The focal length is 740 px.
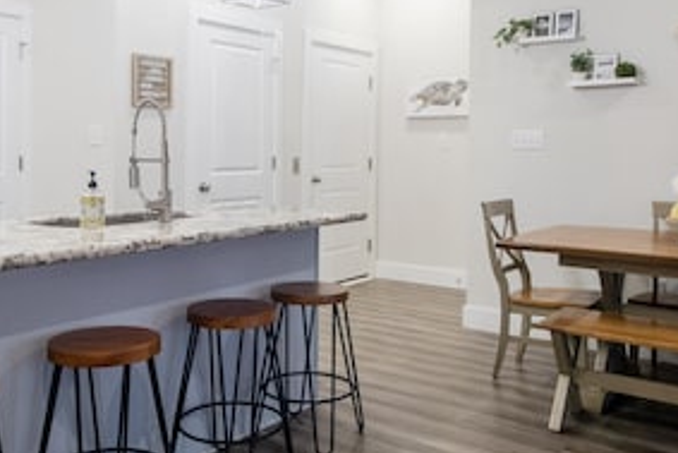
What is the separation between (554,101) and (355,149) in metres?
2.15

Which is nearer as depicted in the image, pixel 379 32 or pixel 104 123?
pixel 104 123

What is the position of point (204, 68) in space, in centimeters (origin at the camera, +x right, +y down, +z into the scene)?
(-92, -108, 492)

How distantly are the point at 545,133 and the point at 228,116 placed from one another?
84.2 inches

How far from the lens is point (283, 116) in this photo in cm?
565

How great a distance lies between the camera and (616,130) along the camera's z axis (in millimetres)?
4515

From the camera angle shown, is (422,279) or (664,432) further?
(422,279)

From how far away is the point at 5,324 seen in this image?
7.29ft

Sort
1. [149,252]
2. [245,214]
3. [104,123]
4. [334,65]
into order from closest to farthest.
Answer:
[149,252] < [245,214] < [104,123] < [334,65]

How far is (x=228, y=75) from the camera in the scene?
5.13 m

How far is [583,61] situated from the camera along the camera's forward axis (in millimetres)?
4507

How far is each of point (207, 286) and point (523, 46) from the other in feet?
9.50

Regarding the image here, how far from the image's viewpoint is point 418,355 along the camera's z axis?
4.50 metres

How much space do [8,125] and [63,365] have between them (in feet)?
10.1

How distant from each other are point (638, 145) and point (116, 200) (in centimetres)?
315

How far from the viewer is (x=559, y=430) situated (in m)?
3.40

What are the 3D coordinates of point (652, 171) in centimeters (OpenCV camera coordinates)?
(183, -33, 443)

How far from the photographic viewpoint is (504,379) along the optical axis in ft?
13.4

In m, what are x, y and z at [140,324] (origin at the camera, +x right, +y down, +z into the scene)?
(-0.72, 0.35, 2.66)

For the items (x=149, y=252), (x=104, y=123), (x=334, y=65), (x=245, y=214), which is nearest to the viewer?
(x=149, y=252)

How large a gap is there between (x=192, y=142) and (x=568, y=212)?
2459 millimetres

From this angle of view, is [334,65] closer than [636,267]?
No

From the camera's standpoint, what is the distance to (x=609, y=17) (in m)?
4.49
